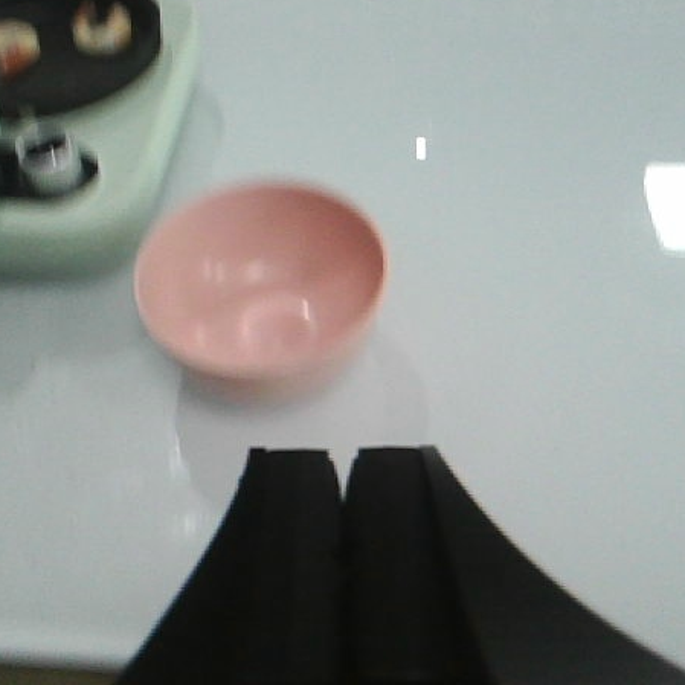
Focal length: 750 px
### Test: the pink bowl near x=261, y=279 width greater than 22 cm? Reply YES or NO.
NO

